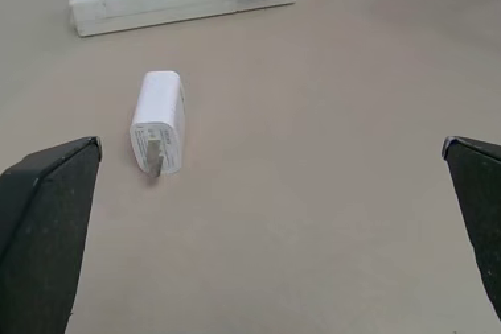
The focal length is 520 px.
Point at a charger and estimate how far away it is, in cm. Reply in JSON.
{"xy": [160, 123], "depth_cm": 27.0}
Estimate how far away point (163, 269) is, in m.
0.24
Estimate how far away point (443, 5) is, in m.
0.39
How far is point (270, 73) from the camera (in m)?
0.34
